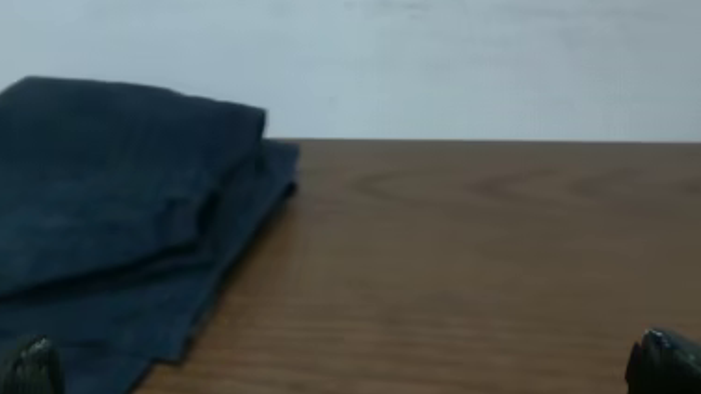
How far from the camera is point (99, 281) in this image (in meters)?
0.361

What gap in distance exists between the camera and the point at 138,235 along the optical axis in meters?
0.368

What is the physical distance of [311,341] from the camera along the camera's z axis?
1.230ft

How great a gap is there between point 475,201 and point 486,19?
185mm

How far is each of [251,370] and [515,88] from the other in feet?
1.337

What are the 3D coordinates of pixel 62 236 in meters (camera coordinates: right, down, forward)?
(-0.175, 0.024, 0.367)

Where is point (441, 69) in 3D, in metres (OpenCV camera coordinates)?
(0.092, -0.129, 0.602)

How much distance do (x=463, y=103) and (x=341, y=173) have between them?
15.6 cm

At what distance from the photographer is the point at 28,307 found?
35.2 cm

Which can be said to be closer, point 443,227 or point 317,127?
point 443,227

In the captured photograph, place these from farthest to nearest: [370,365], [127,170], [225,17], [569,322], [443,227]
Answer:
[225,17], [443,227], [127,170], [569,322], [370,365]

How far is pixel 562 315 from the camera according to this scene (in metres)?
0.406

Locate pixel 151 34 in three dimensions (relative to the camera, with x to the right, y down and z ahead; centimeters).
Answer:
(-19.1, -15.6, 56.7)

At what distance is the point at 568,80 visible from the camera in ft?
2.020

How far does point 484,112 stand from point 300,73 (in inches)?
7.70

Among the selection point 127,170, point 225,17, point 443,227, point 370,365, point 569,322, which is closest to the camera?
point 370,365

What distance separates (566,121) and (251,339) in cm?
42.5

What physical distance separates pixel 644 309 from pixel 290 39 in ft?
1.249

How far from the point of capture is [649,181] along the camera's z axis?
579mm

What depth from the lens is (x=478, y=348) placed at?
0.375 meters

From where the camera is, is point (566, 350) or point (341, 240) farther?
point (341, 240)

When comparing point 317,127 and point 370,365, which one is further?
point 317,127

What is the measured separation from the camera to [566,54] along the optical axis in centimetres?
60.2
